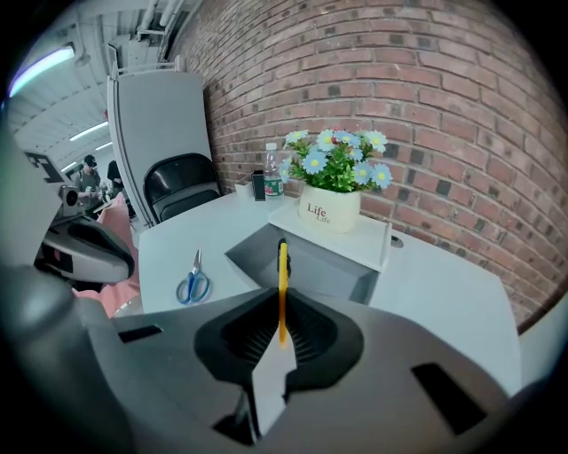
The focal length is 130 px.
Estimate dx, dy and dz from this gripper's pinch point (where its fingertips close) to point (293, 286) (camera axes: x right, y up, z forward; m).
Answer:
(0.022, -0.060, 0.123)

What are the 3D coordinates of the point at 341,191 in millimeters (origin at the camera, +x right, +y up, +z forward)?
(95, 55, 215)

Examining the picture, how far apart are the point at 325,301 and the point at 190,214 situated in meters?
0.614

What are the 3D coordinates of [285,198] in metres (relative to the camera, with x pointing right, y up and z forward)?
(0.002, 0.115, 0.583)

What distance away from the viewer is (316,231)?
0.834ft

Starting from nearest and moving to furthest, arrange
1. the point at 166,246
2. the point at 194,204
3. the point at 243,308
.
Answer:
the point at 243,308, the point at 166,246, the point at 194,204

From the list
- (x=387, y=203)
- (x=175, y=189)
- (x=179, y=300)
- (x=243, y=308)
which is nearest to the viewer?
(x=243, y=308)

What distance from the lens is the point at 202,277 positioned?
0.243m

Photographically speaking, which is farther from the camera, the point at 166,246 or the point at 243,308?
the point at 166,246

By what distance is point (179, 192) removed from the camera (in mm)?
652

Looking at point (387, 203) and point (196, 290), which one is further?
point (387, 203)

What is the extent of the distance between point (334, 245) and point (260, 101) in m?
0.655

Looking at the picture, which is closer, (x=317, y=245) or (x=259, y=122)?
(x=317, y=245)

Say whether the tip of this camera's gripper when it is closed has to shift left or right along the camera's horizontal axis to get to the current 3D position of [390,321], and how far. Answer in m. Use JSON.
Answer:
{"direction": "right", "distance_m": 0.056}

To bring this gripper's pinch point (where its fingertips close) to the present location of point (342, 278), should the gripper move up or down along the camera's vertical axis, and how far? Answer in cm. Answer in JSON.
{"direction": "down", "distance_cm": 5.0}

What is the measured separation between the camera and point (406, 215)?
1.116 ft

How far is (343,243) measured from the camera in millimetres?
224

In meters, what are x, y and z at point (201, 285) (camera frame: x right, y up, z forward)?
(-0.170, -0.124, 0.233)

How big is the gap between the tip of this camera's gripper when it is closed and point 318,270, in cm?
17.1

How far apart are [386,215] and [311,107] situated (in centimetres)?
44.8

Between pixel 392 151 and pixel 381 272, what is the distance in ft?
1.138

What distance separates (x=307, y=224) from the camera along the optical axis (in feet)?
0.899

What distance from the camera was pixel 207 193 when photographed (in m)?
0.793

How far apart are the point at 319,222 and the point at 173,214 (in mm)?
822

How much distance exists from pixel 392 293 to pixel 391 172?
1.082 ft

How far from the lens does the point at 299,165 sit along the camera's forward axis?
242mm

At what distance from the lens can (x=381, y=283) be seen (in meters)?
0.223
